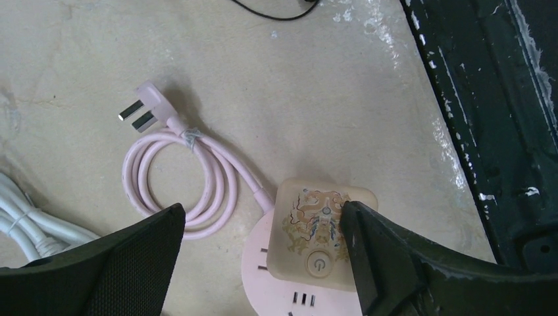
how far forward must the claw go to be level with the plug approx. 3.5 inches
Can you confirm the plug lies to the right of the end effector? no
